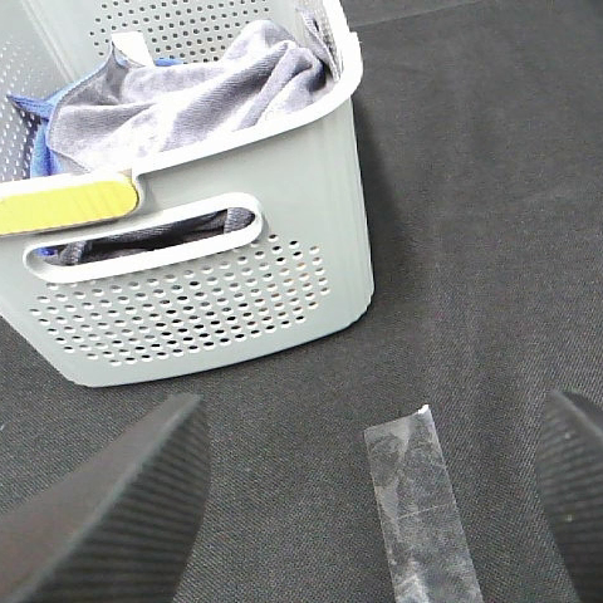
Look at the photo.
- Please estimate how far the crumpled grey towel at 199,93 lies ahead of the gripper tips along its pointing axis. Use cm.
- That'd be 35.4 centimetres.
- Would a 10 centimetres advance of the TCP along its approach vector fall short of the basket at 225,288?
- Yep
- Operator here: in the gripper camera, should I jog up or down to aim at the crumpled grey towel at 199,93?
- Move the hand up.
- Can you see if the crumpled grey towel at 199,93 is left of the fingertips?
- Yep
